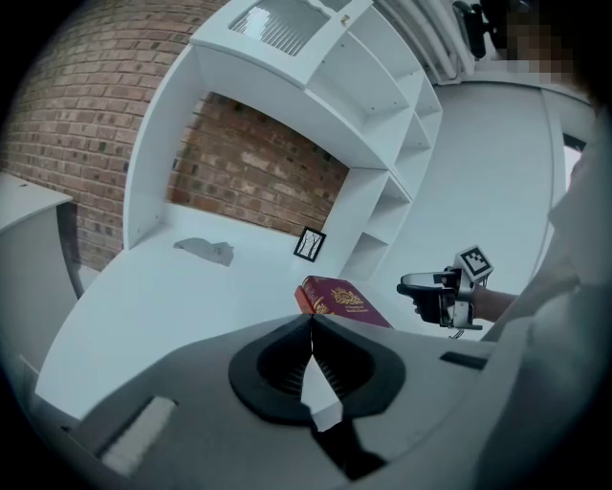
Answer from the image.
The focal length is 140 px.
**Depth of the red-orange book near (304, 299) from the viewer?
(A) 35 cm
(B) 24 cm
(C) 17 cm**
A

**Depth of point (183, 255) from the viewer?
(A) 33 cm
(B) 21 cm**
A

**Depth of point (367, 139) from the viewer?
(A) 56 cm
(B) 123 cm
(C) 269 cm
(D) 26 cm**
A

